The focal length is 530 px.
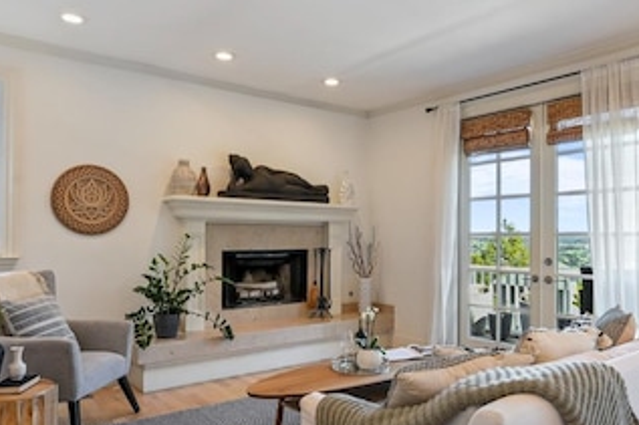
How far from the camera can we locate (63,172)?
4078 mm

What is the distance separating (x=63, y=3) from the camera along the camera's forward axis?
332cm

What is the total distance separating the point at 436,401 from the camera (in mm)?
1469

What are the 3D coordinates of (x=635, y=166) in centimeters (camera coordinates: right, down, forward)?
(207, -30, 330)

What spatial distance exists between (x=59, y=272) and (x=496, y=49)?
11.7ft

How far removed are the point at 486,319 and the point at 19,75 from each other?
4.05 metres

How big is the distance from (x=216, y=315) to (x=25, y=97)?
2158mm

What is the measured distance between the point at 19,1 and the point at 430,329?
387cm

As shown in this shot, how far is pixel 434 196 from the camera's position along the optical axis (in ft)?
15.7

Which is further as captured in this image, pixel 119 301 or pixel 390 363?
pixel 119 301

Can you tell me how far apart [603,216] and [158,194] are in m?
3.39

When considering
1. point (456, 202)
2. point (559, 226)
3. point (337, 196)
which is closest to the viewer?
point (559, 226)

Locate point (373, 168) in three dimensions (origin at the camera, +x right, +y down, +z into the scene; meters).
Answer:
(0.60, -0.46, 5.58)

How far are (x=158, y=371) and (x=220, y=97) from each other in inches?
93.0

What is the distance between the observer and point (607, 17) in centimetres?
314

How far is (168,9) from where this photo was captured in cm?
333

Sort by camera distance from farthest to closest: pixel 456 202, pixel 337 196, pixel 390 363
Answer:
pixel 337 196 → pixel 456 202 → pixel 390 363

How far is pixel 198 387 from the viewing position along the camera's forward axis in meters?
4.03

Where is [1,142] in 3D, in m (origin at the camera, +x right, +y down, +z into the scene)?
(-2.18, -0.48, 3.93)

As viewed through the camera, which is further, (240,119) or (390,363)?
(240,119)

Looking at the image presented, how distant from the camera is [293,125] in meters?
5.22

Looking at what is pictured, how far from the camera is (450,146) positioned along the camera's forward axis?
15.2 feet

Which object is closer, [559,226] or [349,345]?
[349,345]
